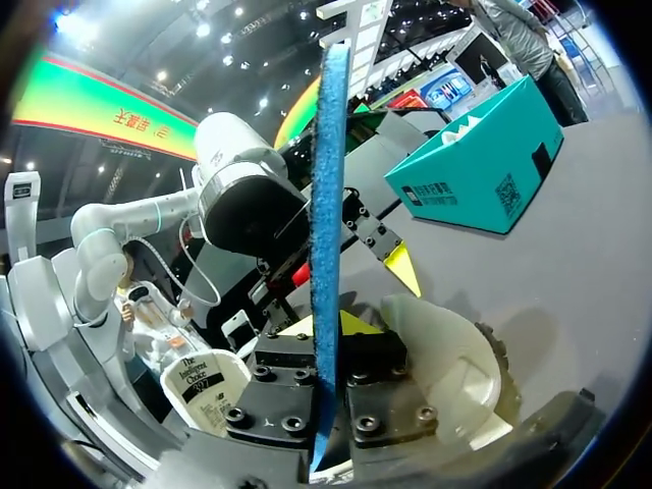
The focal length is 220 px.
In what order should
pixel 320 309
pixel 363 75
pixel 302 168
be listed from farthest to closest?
pixel 363 75 → pixel 302 168 → pixel 320 309

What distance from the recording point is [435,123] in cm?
231.1

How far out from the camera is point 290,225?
18.2 cm

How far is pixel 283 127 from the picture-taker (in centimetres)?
589.5

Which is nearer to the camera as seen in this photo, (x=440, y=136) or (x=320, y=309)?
(x=320, y=309)

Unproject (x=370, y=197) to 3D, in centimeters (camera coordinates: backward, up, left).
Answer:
(-247.6, 44.8, -49.1)

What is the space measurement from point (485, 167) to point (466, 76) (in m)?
8.021

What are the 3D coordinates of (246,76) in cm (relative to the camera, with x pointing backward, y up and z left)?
(-445.9, 436.8, 227.3)

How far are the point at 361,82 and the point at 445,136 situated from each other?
770.9cm

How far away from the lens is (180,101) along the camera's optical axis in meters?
3.731

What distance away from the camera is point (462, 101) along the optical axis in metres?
4.949

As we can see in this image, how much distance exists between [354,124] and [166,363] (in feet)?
9.460

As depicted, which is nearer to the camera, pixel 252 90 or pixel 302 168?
pixel 302 168

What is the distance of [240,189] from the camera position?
0.135m

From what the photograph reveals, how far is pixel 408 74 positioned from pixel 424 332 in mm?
8955

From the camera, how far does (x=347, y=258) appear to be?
728 millimetres

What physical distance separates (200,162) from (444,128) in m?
0.629

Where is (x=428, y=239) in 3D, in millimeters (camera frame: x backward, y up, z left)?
(-397, -9, -198)

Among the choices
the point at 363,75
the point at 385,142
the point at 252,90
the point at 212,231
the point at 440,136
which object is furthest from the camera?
the point at 363,75

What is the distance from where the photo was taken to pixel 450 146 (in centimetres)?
21.1

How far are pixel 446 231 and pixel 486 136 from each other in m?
0.208

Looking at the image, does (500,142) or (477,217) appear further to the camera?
(477,217)

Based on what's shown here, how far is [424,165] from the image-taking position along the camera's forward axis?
309 mm
